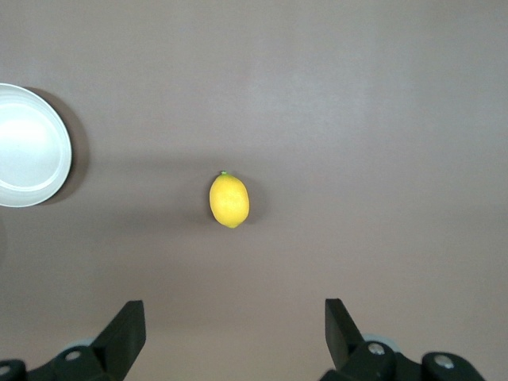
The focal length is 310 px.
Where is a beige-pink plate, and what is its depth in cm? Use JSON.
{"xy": [28, 147], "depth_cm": 50.0}
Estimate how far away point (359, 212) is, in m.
0.54
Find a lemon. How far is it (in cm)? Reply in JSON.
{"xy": [228, 200], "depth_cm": 48.1}
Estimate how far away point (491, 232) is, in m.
0.55
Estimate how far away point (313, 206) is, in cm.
53.7
